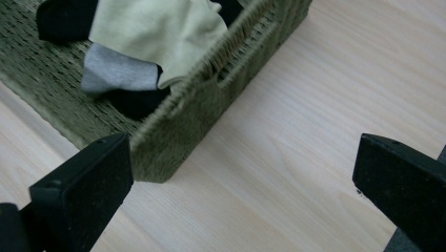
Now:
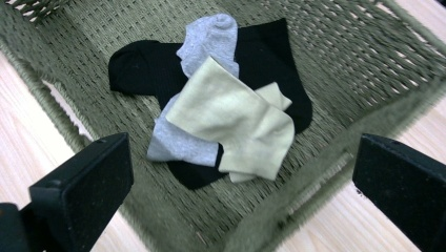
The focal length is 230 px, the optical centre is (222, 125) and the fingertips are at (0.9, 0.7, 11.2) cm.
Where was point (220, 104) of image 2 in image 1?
[139, 8]
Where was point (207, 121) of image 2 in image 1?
[131, 31]
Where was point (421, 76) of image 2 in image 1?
out of view
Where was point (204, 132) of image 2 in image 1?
[134, 48]
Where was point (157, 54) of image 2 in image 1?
out of view
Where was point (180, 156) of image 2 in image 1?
[117, 83]
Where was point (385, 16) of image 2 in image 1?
out of view
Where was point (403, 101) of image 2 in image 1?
out of view
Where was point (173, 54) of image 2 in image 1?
out of view
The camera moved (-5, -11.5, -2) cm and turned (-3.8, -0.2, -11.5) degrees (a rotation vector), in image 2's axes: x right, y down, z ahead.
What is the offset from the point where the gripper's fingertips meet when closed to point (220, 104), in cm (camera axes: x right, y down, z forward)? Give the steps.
Match in image 1: (139, 8)
Lens distortion: small
With the camera's turn undone = (139, 8) rotated by (3.8, 0.2, 11.5) degrees = (164, -27)
Disparity in y = -27 - 104 = -131 px
Pixels from centre = -27 - 125 = -152 px
Depth = (focal length · move down - pixels from centre · move ahead) / disparity = (230 · (-11.5) - (-152) · (-2)) / (-131) = (-2645 - 304) / (-131) = -2949 / (-131) = 22.5 cm
Right of the camera = (x - centre x) · depth / focal length = (220 - 222) · 22.5 / 230 = -0.2 cm
Down from the camera = (y - centre y) · depth / focal length = (104 - 125) · 22.5 / 230 = -2.1 cm
From the fingertips = (right, down, depth) - fingertips = (-0.2, -2.1, 22.5) - (0.9, 0.7, 11.2) = (-1.1, -2.8, 11.3) cm
Between the fingers? no
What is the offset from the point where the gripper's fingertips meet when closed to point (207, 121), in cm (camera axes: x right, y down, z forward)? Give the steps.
Match in image 1: (131, 31)
Lens distortion: small
With the camera's turn undone = (131, 31) rotated by (3.8, 0.2, 11.5) degrees = (152, -4)
Disparity in y = -4 - 121 = -125 px
Pixels from centre = -4 - 125 = -129 px
Depth = (focal length · move down - pixels from centre · move ahead) / disparity = (230 · (-11.5) - (-129) · (-2)) / (-125) = (-2645 - 258) / (-125) = -2903 / (-125) = 23.2 cm
Right of the camera = (x - centre x) · depth / focal length = (207 - 222) · 23.2 / 230 = -1.5 cm
Down from the camera = (y - centre y) · depth / focal length = (121 - 125) · 23.2 / 230 = -0.4 cm
From the fingertips = (right, down, depth) - fingertips = (-1.5, -0.4, 23.2) - (0.9, 0.7, 11.2) = (-2.4, -1.1, 12.0) cm
Between the fingers? no
